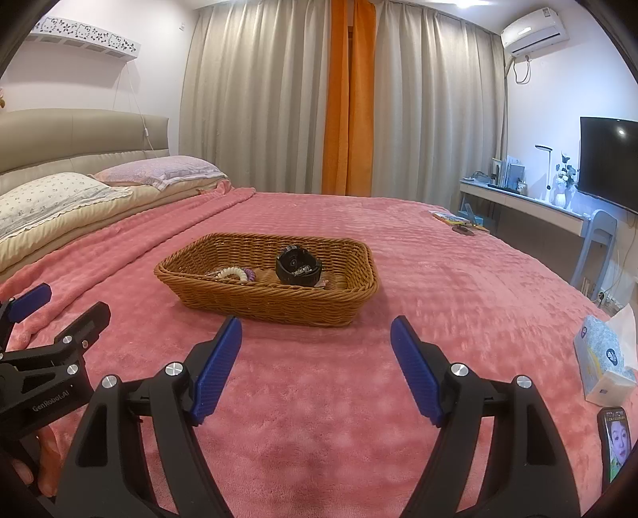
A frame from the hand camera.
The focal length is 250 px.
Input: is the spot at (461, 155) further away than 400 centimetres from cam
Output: no
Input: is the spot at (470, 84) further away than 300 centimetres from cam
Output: no
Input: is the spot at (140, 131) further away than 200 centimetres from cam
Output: no
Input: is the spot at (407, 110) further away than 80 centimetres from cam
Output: yes
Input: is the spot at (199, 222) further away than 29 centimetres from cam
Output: yes
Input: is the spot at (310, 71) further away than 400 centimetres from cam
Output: no
